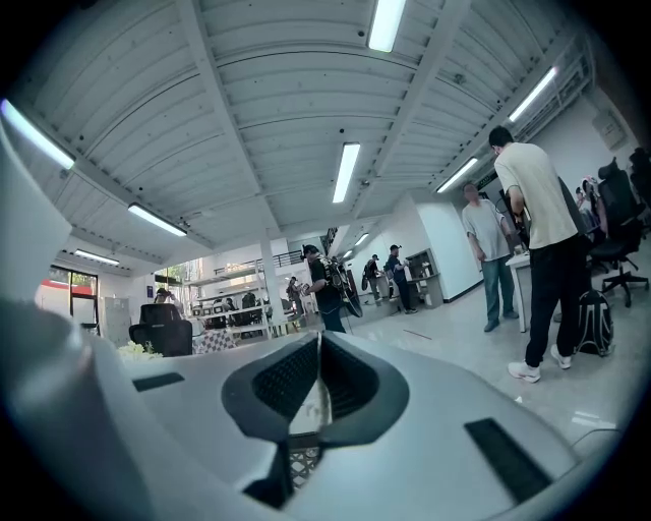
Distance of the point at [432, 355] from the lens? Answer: 136.0 centimeters
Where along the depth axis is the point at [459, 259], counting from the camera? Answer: 303.8 centimeters
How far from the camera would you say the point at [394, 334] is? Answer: 239.2 centimeters
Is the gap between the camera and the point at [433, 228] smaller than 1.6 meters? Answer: nope
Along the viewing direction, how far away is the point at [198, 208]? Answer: 225.8 centimeters
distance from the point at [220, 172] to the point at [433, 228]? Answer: 436.9 centimeters
